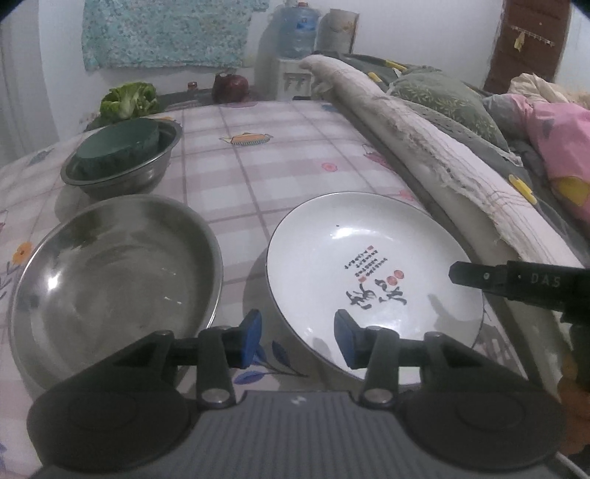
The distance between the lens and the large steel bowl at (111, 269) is 20.7 cm.
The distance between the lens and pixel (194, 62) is 155.6 cm.
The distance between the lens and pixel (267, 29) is 152.7 cm.
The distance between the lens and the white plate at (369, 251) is 23.3 cm.
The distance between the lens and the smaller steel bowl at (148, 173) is 26.9 cm.
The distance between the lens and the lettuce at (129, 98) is 52.2 cm.
